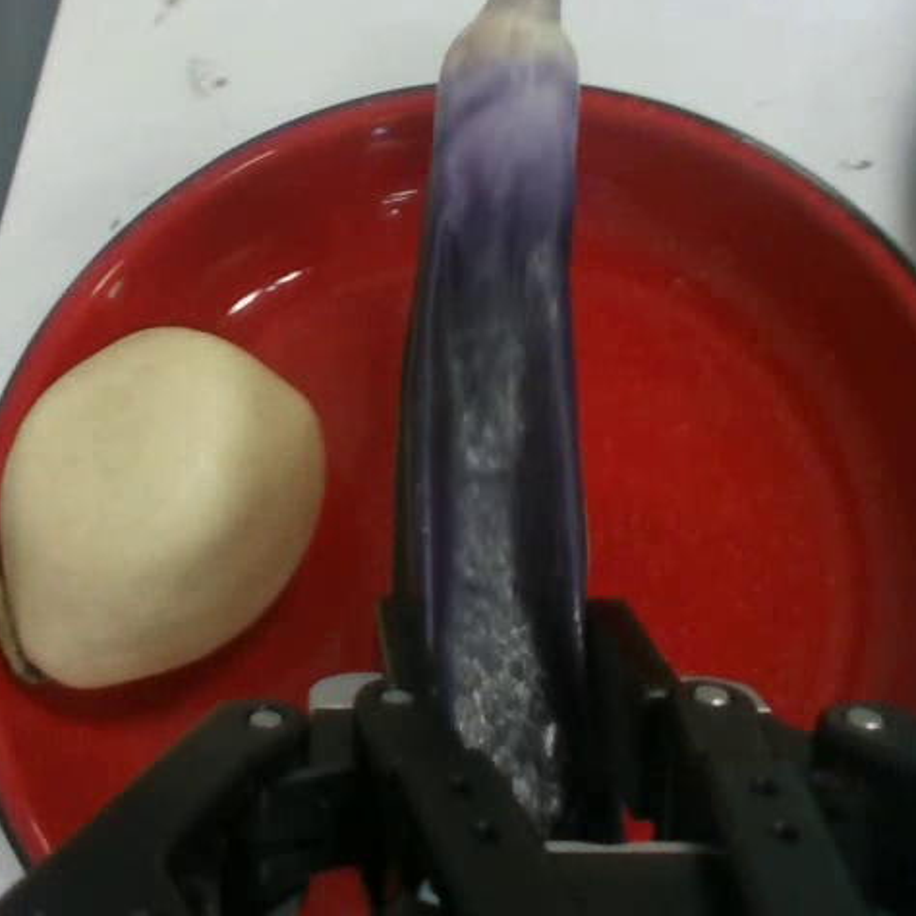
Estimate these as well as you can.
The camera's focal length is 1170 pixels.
width of the pale yellow potato? Report lengths in millimetres. Answer in JSON.
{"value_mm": 73}
How far apart, point to point, are the pale yellow potato seen at [161, 503] and the long purple eggplant seen at [503, 393]? Report lengths in millimetres. Answer in JSON.
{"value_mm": 95}
distance from camera to the red plate? Report lengths in millimetres. Answer in JSON.
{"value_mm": 286}
Can you tell how far the pale yellow potato is from the camera? Report lengths in millimetres. Answer in JSON.
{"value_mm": 252}
